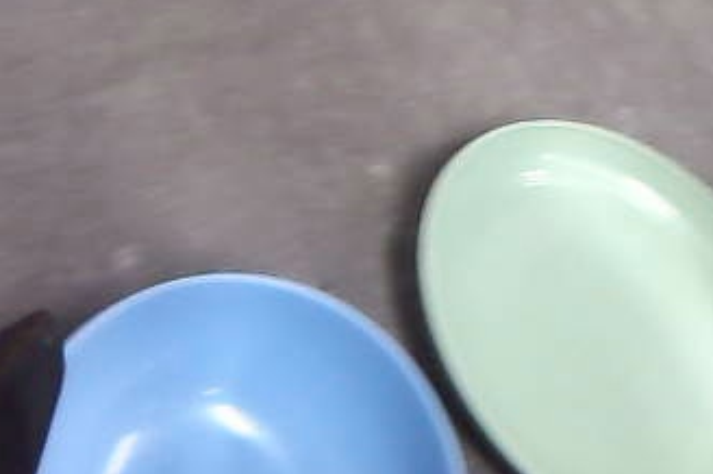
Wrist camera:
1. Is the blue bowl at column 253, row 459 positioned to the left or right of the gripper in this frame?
left
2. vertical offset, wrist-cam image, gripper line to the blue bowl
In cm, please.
down 16.5
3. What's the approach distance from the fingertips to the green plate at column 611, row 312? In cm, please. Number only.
28.2
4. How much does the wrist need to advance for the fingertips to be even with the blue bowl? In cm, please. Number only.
17.0
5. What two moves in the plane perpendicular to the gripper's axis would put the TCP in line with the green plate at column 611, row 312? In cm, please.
right 8.1, down 17.9
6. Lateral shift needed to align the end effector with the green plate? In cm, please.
right 8.1
